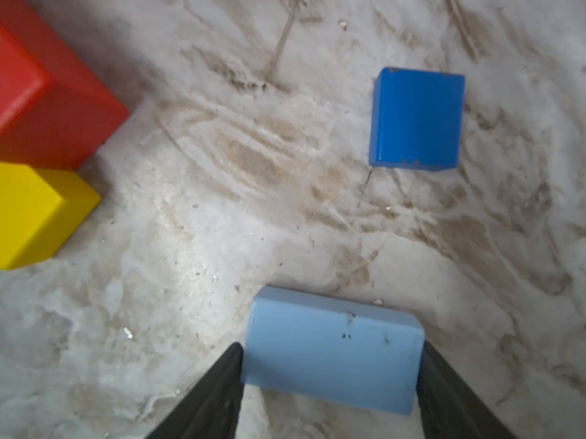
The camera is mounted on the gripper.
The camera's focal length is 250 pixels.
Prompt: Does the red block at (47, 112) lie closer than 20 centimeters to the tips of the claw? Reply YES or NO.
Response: YES

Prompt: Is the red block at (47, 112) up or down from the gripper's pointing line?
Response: up

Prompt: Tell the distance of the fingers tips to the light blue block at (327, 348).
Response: 0.9 centimeters

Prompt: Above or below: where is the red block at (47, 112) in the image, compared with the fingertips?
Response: above

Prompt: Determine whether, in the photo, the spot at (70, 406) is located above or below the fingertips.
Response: below

